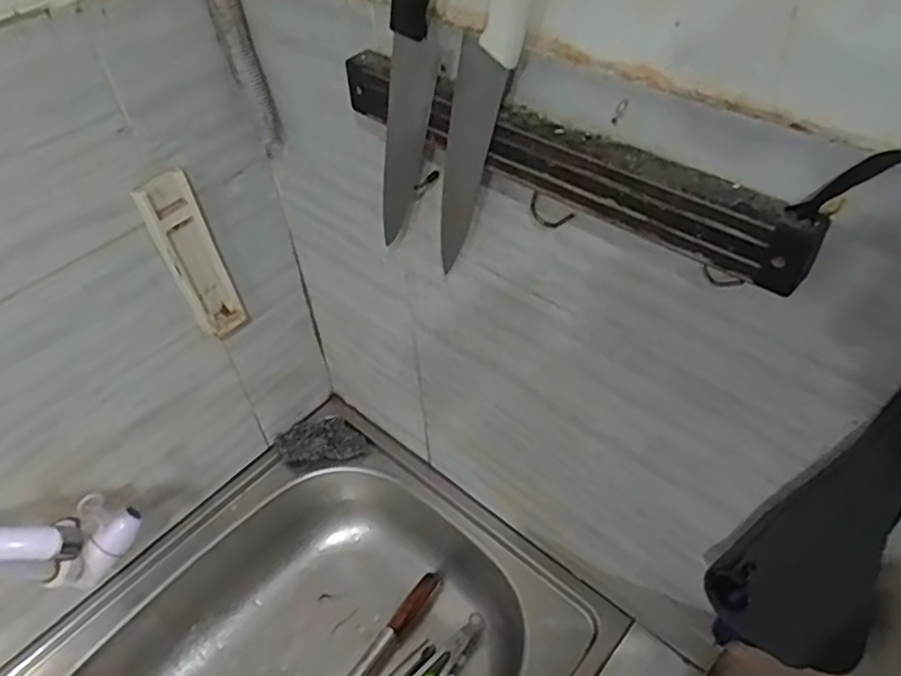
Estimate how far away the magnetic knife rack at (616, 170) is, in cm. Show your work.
Endpoints: (347, 85), (817, 258)
Actual span ≈ 31.1 cm
Apparent span = √((817 − 347)² + (258 − 85)²) = 501 px
Focal length ≈ 660 px
Depth = focal length × actual span ÷ apparent span = 660 × 31.1 ÷ 501 = 41.0 cm
